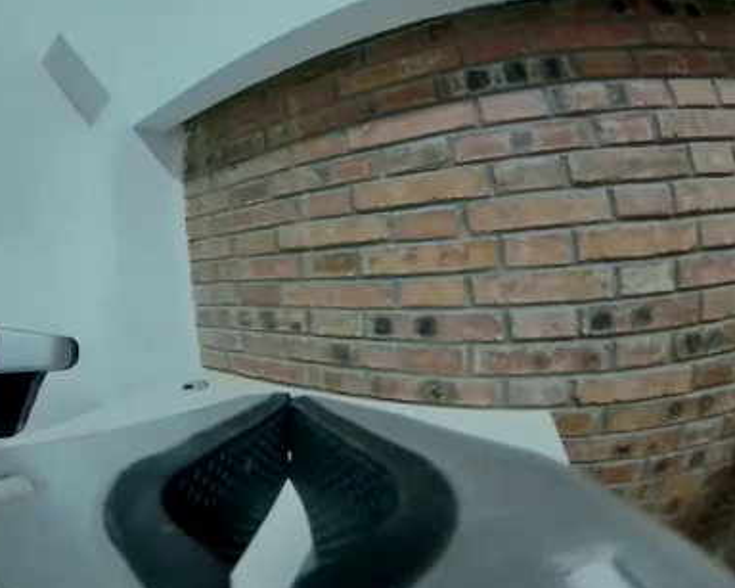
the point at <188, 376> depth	25.7 inches
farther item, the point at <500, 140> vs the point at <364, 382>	the point at <364, 382>
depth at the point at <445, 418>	20.0 inches
